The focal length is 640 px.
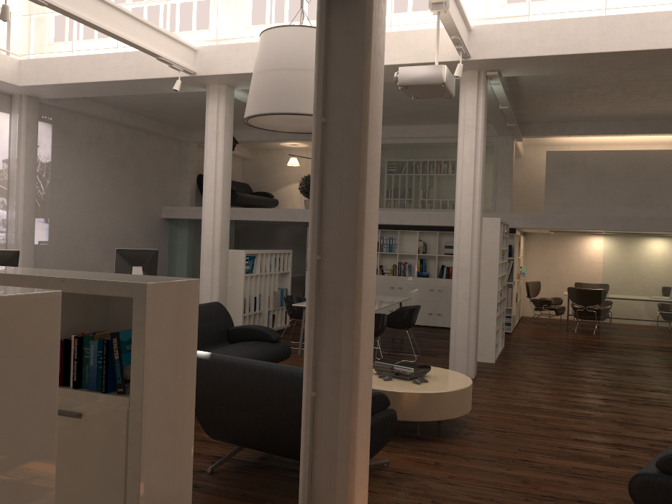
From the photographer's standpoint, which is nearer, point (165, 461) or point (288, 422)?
point (165, 461)

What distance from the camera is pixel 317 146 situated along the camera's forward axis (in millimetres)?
4433

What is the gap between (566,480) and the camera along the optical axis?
6026mm

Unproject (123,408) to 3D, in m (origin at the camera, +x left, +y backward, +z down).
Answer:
(1.18, -3.55, 0.87)

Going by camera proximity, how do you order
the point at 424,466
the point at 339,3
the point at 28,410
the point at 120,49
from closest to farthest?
the point at 28,410
the point at 339,3
the point at 424,466
the point at 120,49

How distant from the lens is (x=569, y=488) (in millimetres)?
5830

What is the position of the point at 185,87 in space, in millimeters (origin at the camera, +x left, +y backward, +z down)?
(2887, -12202, -3157)

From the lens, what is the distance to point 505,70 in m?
10.2

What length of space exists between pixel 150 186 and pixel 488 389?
12.1 meters

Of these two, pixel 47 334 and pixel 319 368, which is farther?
pixel 319 368

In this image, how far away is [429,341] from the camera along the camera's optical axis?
46.7 feet

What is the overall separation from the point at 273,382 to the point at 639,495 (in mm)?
2870

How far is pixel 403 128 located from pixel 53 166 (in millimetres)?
8815

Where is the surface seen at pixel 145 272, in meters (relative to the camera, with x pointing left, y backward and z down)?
(4.13, -13.86, 0.45)

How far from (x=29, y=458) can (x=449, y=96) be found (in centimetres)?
633

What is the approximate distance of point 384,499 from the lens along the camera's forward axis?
5.44m

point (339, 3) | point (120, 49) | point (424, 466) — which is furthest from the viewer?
point (120, 49)

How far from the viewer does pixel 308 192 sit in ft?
61.7

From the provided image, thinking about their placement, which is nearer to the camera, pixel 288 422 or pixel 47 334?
pixel 47 334

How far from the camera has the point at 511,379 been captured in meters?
10.5

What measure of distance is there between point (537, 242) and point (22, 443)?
18.8 m

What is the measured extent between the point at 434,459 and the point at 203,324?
4260 mm

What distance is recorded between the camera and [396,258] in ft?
56.4
